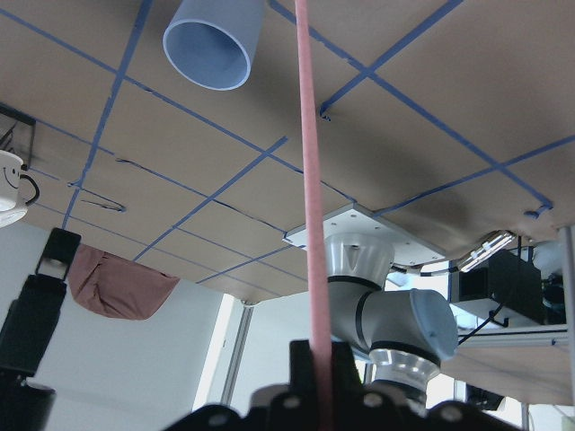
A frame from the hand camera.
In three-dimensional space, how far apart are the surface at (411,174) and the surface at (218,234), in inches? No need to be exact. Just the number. 22
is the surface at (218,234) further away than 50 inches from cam nope
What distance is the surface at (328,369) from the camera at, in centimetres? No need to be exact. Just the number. 14
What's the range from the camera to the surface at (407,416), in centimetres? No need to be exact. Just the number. 11
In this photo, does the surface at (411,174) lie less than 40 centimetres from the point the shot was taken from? nope
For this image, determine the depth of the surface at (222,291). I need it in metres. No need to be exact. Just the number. 1.56
